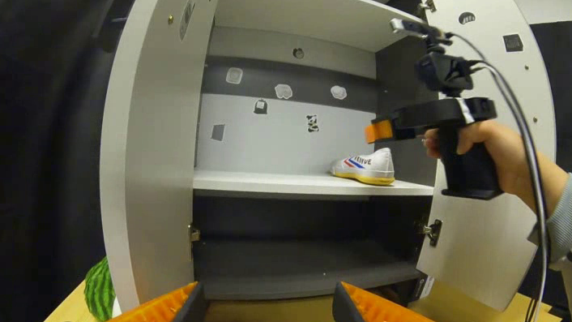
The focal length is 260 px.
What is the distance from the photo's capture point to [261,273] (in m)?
0.43

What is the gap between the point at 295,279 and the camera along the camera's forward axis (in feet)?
1.37

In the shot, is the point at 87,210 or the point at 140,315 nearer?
the point at 140,315

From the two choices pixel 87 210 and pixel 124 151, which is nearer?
pixel 124 151

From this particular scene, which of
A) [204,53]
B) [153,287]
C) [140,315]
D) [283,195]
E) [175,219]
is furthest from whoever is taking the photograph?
[283,195]

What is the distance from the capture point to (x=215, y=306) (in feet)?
1.48

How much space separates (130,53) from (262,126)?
56.9cm

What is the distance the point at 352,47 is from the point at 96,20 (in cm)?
89.4

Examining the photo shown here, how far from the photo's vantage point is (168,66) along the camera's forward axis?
0.550 ft

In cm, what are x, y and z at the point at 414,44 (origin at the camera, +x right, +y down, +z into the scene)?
(33.8, -34.8, 55.1)

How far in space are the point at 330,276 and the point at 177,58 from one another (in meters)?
0.46

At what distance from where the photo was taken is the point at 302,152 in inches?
27.88

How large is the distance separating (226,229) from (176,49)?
0.54 metres

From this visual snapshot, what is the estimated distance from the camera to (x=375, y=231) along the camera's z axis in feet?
2.19

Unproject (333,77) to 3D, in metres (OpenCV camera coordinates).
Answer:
(0.138, -0.273, 0.701)

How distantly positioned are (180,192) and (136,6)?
0.725 feet

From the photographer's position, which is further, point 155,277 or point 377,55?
point 377,55

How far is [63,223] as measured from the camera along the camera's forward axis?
540mm

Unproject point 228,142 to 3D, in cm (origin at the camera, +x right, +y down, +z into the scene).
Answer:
(-14.7, -5.5, 65.4)

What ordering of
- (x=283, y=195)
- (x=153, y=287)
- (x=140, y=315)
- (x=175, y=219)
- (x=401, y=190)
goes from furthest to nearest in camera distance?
(x=283, y=195), (x=401, y=190), (x=175, y=219), (x=153, y=287), (x=140, y=315)

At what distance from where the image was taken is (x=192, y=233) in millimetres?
344

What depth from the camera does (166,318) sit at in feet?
0.30

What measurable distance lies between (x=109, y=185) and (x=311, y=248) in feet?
1.77
